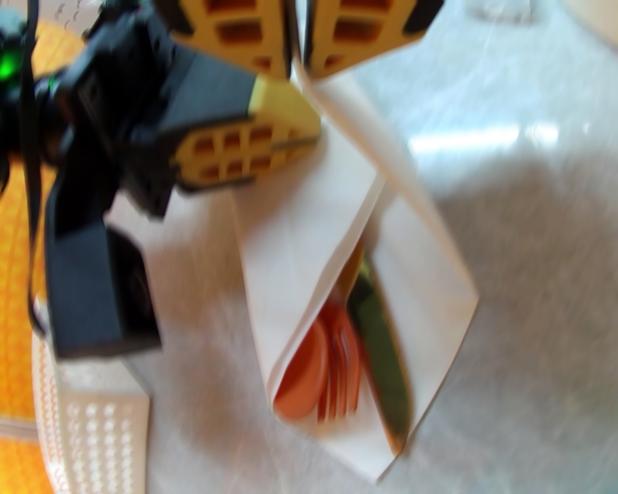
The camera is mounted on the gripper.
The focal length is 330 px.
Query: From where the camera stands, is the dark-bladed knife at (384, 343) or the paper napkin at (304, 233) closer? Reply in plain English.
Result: The dark-bladed knife is in front.
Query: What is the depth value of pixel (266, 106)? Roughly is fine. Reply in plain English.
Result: 11 cm.
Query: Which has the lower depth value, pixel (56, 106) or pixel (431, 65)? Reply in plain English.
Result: Looks like pixel (56, 106).
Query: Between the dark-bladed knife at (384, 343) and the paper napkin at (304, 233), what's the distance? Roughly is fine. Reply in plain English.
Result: Straight line: 6 cm.
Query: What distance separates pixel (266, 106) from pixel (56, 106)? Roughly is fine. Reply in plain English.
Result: approx 10 cm
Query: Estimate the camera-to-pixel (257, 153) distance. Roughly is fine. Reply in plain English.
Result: Looks like 13 cm.
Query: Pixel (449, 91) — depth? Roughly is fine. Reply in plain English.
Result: Estimated at 12 cm.
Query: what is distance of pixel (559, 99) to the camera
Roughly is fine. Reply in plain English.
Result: Maybe 9 cm.
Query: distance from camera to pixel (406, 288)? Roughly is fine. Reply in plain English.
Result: Looks like 12 cm.
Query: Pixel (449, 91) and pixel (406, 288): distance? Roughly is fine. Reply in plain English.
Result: My estimate is 9 cm.
